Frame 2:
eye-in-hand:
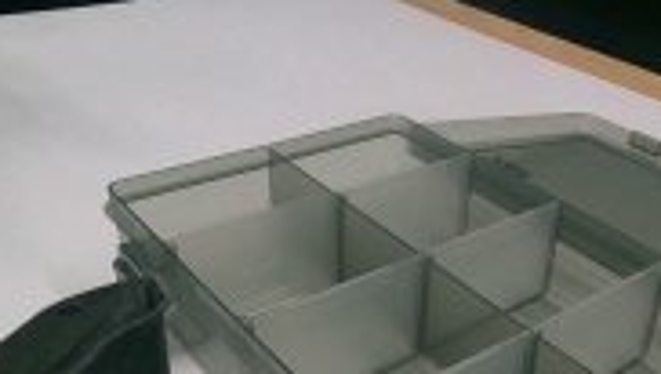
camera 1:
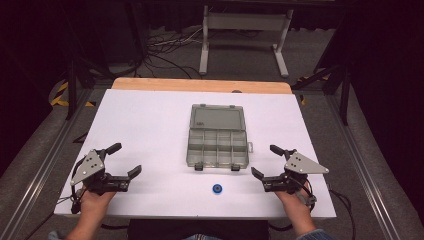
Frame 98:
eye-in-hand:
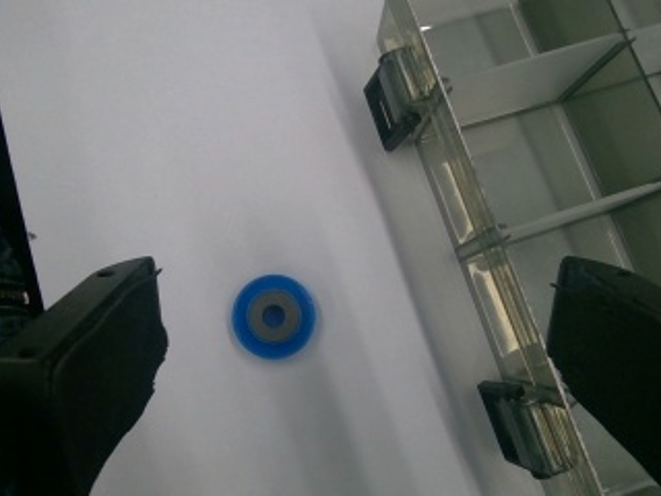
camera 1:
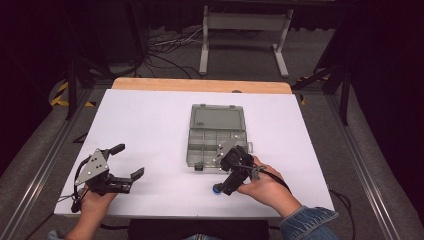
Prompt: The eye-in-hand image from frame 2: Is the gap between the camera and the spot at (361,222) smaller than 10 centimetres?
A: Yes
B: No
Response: B

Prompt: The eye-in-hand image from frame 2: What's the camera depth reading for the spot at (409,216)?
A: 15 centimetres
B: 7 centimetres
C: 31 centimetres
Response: C

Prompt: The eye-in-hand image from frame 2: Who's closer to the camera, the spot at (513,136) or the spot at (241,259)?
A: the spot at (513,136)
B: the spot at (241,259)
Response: B

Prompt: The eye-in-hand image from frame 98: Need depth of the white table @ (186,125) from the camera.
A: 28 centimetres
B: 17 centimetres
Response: B

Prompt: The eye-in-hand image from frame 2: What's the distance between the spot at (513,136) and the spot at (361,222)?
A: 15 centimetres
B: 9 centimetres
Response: A

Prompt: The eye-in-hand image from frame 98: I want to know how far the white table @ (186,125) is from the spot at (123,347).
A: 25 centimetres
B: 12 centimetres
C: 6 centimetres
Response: B

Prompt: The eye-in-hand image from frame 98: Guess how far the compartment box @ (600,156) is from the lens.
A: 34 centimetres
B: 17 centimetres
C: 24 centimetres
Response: B

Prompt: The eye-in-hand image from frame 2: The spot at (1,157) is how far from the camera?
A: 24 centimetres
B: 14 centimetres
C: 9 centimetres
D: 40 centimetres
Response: D

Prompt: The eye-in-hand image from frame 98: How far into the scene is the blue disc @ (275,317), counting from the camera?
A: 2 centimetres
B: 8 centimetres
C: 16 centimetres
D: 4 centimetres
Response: C

